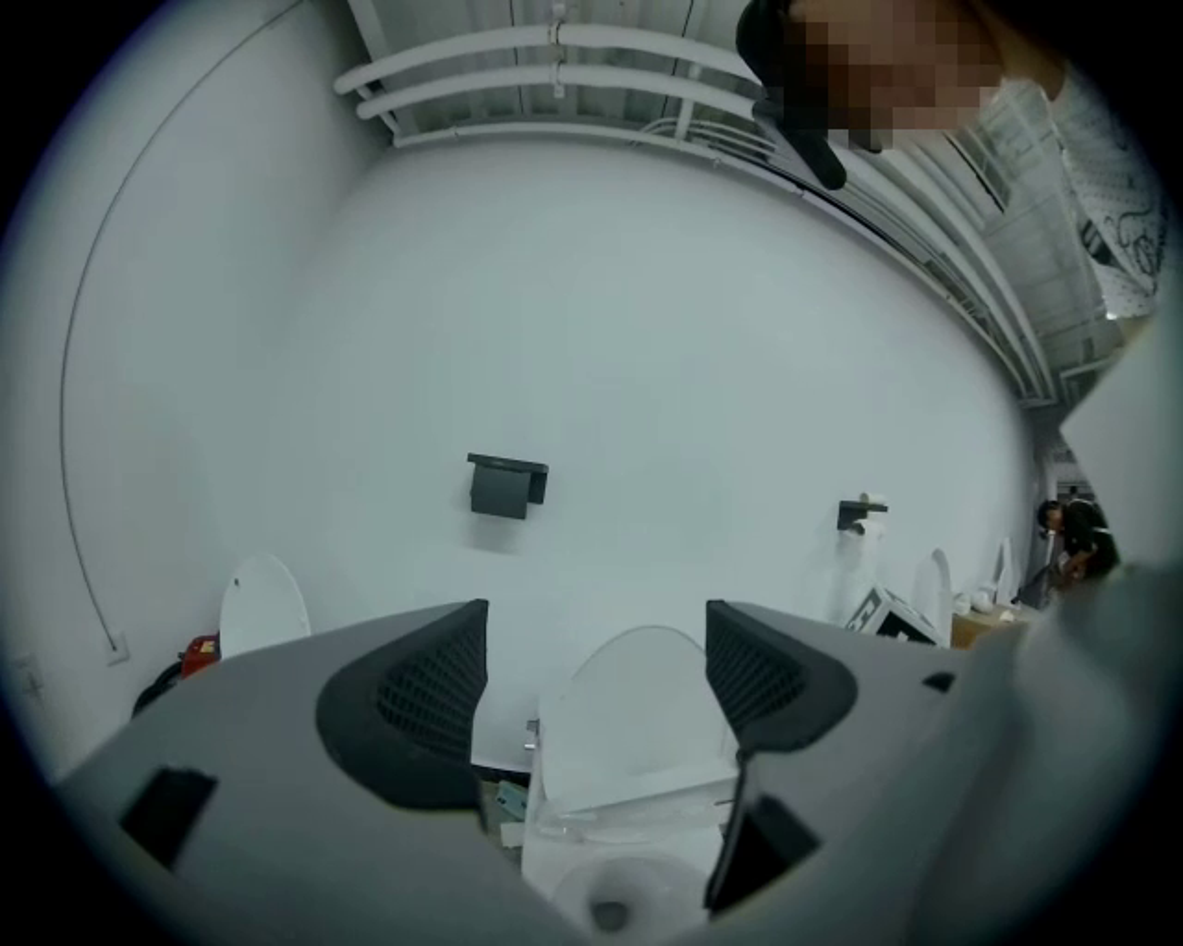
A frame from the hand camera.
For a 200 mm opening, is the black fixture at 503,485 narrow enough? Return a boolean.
true

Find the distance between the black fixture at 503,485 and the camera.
598 mm

